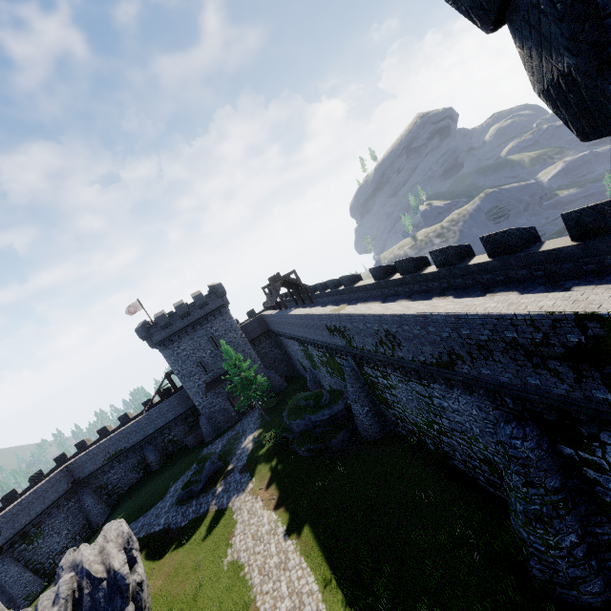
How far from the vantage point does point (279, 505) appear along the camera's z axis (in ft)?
70.7

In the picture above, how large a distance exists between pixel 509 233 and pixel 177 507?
107ft

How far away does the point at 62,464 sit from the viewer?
40875 millimetres

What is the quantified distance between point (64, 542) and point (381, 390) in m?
42.5

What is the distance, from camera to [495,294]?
38.4ft

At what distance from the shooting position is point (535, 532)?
10117mm

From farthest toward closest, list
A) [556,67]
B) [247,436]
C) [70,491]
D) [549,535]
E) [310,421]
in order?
[70,491] → [247,436] → [310,421] → [549,535] → [556,67]

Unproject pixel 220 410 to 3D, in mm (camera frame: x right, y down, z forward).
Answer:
(-11327, 13859, 40500)

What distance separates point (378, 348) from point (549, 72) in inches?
552

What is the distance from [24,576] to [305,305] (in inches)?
1594

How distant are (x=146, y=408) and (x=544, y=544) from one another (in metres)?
44.3

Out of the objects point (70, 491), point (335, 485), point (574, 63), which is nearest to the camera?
point (574, 63)

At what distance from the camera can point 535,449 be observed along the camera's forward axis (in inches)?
383

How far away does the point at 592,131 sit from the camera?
2615 millimetres

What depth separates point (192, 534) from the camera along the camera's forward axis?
23469 mm

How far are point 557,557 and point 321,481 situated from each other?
1425 centimetres

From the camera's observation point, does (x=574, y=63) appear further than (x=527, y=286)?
No

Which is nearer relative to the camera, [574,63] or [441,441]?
[574,63]

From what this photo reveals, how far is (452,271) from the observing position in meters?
14.1

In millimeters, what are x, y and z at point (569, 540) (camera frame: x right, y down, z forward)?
(8296, 7396, 9602)

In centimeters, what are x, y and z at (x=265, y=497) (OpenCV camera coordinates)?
(-300, 1455, 2311)

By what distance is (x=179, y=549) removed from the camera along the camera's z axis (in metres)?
22.1

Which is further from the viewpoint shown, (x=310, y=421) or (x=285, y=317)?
(x=285, y=317)
